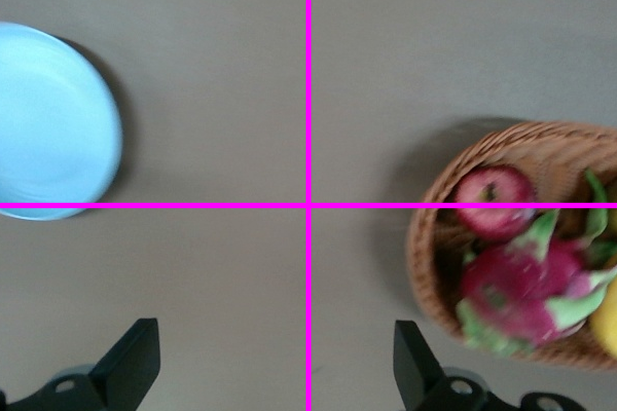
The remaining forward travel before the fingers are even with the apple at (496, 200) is 20cm.
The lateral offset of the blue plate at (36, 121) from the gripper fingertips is 27cm to the left.
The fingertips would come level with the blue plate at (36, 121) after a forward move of 26cm.
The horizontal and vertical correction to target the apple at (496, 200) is 19cm to the right and 4cm up.
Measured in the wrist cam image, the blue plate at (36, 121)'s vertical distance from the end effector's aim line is 11cm up.
